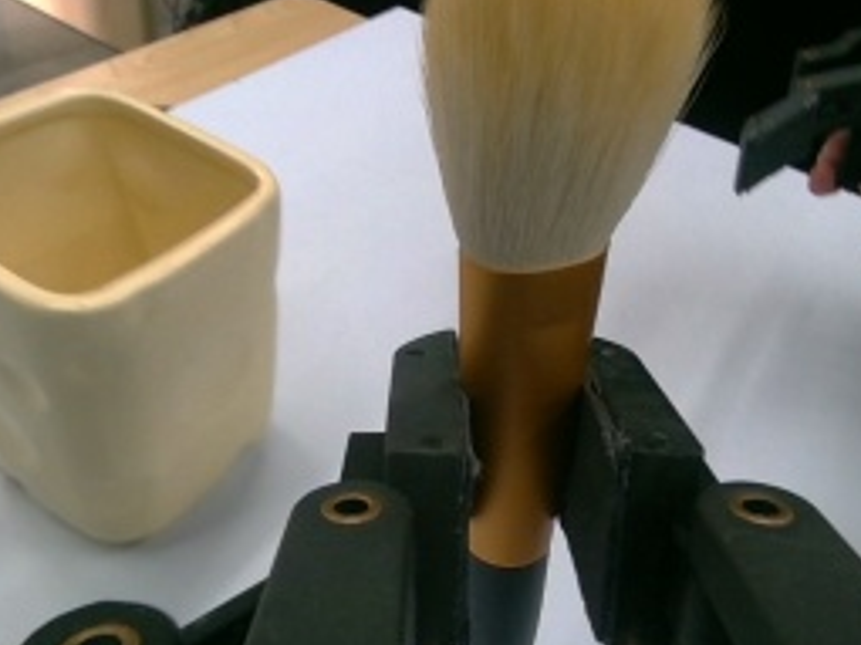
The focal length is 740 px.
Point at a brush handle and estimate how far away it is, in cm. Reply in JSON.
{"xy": [501, 592], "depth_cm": 11.0}
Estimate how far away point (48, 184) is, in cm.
22.9
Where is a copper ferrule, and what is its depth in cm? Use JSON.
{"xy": [528, 308], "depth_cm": 8.3}
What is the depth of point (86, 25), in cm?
190.1
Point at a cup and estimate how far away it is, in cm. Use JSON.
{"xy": [75, 221], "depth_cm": 24.3}
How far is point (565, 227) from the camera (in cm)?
7.7
